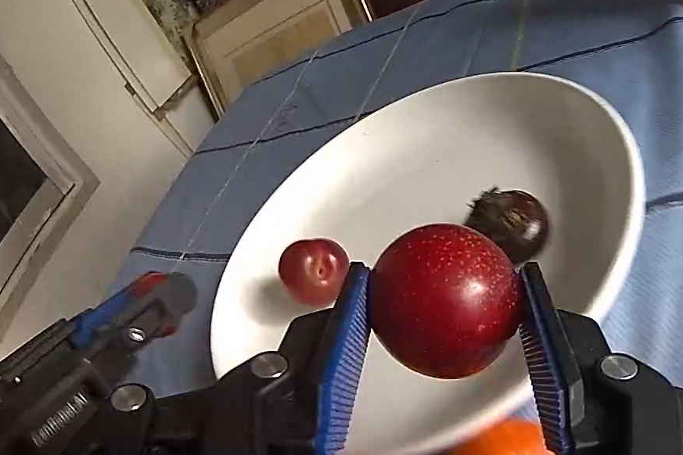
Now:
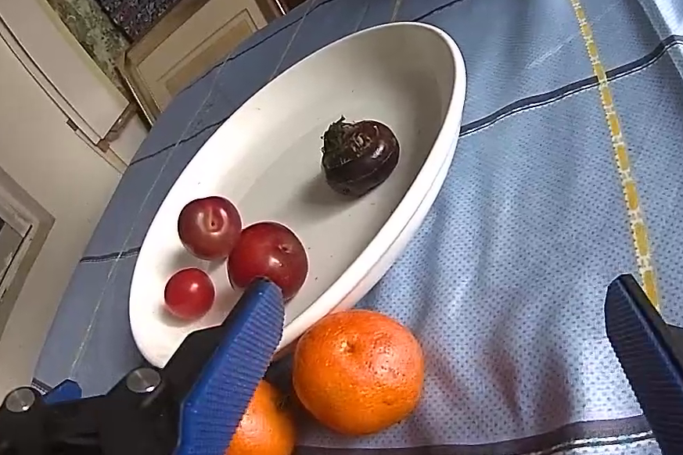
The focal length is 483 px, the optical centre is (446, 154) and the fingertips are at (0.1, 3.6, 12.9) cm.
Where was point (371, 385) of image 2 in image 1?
out of view
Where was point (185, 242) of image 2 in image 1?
[286, 284]
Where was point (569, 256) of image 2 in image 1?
out of view
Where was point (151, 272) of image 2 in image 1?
[235, 306]
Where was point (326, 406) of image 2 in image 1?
out of view
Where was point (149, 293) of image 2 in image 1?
[233, 325]
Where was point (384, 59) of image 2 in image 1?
[522, 110]
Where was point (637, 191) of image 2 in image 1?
out of view
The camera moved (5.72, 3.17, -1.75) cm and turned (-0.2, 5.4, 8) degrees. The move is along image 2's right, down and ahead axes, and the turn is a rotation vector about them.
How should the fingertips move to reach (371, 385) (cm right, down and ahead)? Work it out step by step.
In image 1: out of view, so can't triangulate
Depth ≈ 14.1 cm
Right of the camera ≈ -2.4 cm
Down from the camera ≈ 7.5 cm
Offset = (right, down, depth) − fingertips = (-2.4, 7.5, 14.1) − (0.1, 3.6, 12.9) = (-2.5, 3.9, 1.2) cm
Between the fingers? no
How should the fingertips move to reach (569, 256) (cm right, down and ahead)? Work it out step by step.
In image 1: out of view, so can't triangulate
Depth ≈ 17.2 cm
Right of the camera ≈ 4.6 cm
Down from the camera ≈ 3.8 cm
Offset = (right, down, depth) − fingertips = (4.6, 3.8, 17.2) − (0.1, 3.6, 12.9) = (4.5, 0.2, 4.3) cm
Between the fingers? no
